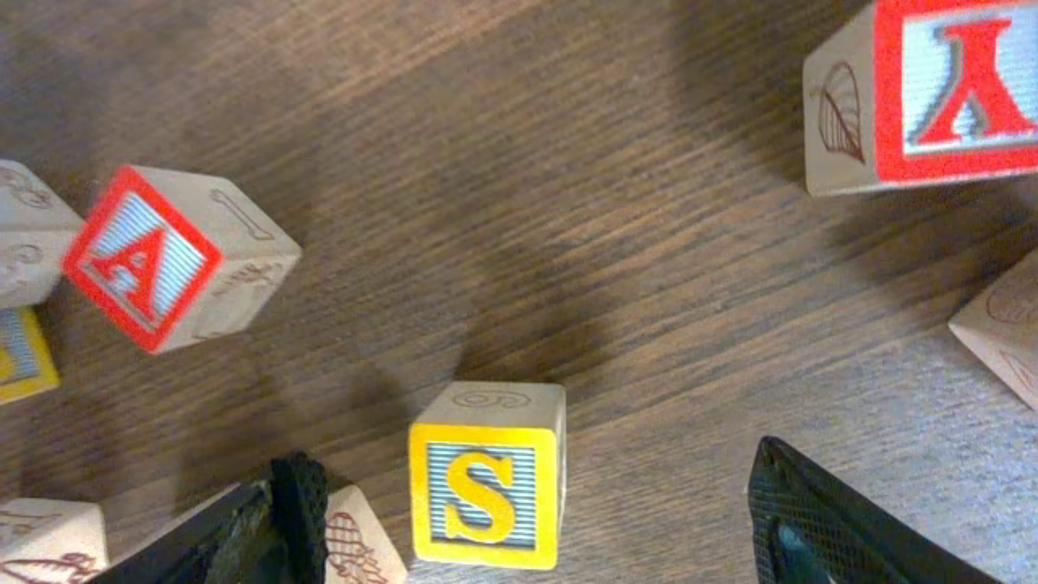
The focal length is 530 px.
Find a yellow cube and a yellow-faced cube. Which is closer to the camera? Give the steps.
Yellow cube: pixel (26, 365), depth ≈ 15.1 cm
Yellow-faced cube: pixel (488, 432), depth ≈ 10.3 cm
Depths: 10.3 < 15.1
Closer to the camera: yellow-faced cube
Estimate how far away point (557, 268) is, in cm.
13.0
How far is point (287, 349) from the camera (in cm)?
14.4
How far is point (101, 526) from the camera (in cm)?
16.1
